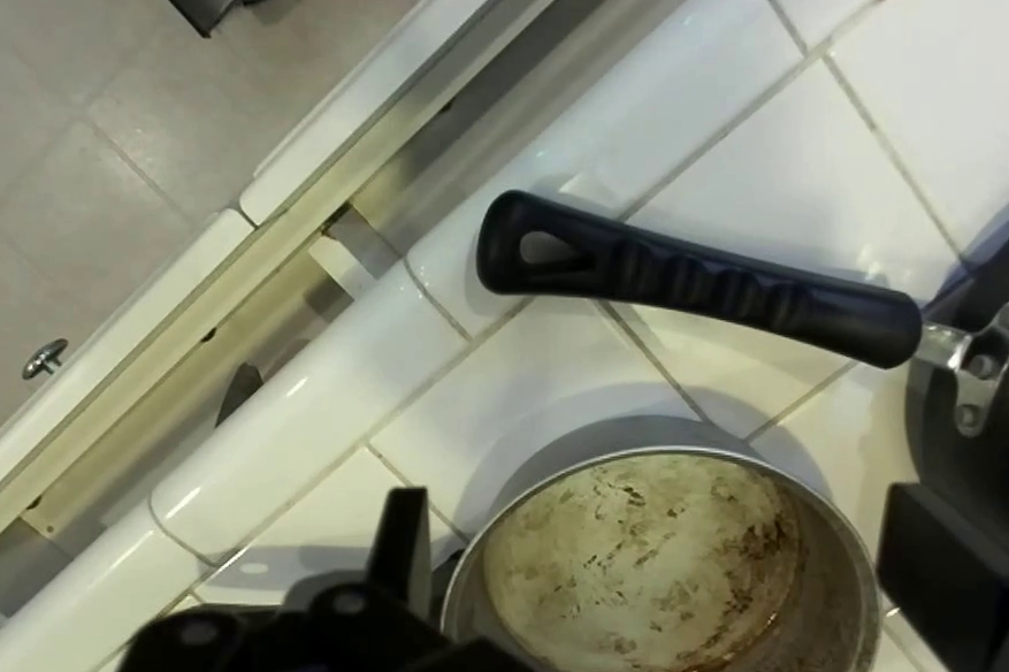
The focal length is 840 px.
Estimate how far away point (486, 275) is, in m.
0.30
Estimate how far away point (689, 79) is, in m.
0.29
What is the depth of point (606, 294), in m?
0.30
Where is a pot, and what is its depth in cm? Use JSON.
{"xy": [663, 570], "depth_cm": 37.0}
